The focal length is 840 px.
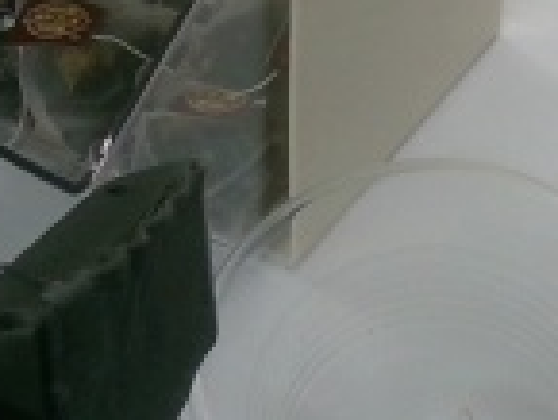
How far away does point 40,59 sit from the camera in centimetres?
22.2

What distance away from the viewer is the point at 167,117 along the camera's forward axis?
201 millimetres

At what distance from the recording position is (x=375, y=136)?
25.2cm

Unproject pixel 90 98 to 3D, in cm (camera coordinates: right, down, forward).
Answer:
(-4.6, -2.9, 22.2)

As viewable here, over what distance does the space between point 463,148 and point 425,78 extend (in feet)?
0.087

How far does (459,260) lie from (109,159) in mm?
73

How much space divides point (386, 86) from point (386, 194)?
0.323 feet

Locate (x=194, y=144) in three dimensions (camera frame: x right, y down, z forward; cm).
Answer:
(-1.9, -1.6, 21.2)

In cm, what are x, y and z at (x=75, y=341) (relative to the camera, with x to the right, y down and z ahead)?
(-1.5, 1.0, 7.1)

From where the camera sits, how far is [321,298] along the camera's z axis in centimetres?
17.2

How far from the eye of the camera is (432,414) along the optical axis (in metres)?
0.212

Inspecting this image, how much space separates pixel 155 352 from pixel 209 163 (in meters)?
0.135

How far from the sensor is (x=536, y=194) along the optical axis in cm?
13.7

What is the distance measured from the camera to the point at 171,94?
0.194 m

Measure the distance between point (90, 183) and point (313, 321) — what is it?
5.2 cm

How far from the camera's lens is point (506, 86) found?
11.17 inches

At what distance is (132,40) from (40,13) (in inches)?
0.92

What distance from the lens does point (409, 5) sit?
0.773 feet
